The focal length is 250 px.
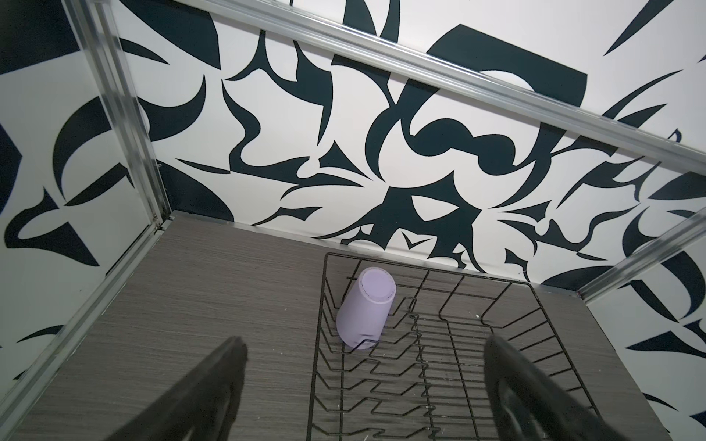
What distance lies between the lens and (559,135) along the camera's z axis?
0.46m

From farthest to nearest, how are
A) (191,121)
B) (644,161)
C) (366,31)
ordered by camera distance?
1. (644,161)
2. (191,121)
3. (366,31)

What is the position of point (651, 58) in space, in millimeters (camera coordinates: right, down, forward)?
(443, -219, 372)

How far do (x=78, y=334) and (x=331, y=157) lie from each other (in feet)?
1.53

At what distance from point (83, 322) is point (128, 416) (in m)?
0.17

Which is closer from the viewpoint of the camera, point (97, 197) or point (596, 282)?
point (97, 197)

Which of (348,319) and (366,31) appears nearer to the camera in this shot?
(366,31)

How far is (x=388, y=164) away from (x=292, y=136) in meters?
0.19

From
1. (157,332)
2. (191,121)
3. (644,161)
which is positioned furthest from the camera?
(644,161)

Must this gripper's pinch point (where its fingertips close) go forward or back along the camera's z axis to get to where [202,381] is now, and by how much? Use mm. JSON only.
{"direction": "back", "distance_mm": 19}

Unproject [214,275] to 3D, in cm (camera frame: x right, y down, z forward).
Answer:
(-27.8, 11.3, 46.8)

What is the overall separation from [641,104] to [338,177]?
540 mm

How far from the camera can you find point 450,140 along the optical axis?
1.541ft

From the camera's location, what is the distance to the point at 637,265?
2.182 feet

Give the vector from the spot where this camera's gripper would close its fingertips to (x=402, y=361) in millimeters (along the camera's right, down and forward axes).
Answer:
(78, 207, 358)

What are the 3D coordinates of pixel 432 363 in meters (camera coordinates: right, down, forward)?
(0.140, 0.272, 0.473)

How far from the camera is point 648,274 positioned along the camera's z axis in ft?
2.15

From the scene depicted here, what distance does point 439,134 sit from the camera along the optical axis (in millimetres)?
462

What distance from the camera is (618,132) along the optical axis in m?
0.41

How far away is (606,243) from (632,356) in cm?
29.4

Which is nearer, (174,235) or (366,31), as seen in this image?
(366,31)

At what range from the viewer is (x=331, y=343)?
0.45 meters

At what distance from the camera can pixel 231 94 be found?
0.41 metres

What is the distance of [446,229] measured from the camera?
2.022 ft

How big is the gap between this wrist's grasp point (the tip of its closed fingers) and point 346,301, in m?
0.32

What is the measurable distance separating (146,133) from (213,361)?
531mm

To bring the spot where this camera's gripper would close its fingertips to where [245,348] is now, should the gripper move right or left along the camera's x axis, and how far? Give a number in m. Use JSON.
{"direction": "left", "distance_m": 0.047}
